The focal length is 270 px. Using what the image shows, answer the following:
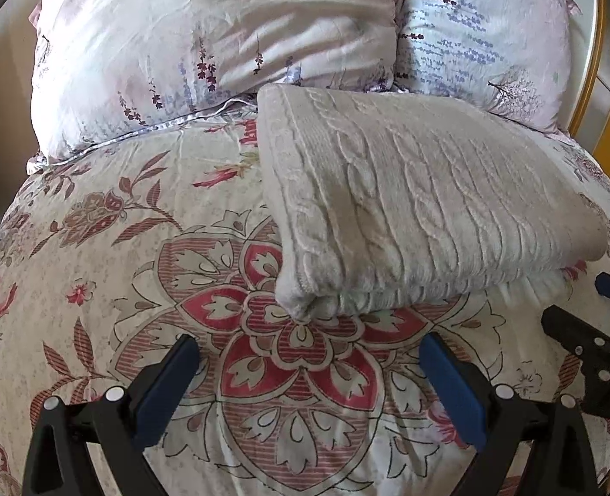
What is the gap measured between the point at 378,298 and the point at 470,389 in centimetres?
5.4

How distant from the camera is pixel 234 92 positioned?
259mm

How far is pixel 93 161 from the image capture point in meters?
0.243

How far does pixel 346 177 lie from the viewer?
0.360 feet

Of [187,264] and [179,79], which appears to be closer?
[187,264]

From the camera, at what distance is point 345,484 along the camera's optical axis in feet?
0.232

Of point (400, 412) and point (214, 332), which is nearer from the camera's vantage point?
point (400, 412)

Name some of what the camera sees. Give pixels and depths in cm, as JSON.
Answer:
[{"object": "floral bedspread", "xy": [107, 249], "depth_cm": 15.0}]

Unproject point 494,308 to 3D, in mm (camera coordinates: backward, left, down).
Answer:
(-115, -102, 31)

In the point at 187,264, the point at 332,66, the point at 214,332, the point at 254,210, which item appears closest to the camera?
the point at 214,332

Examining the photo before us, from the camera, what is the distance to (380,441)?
81 mm

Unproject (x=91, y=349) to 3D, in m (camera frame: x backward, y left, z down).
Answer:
(-0.104, 0.118, 0.054)

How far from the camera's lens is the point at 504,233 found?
3.94 inches

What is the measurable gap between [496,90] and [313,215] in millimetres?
424

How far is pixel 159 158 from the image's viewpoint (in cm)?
22.3

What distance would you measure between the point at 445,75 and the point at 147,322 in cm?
42.7

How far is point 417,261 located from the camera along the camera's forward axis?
9.9 centimetres

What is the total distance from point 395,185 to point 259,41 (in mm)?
233
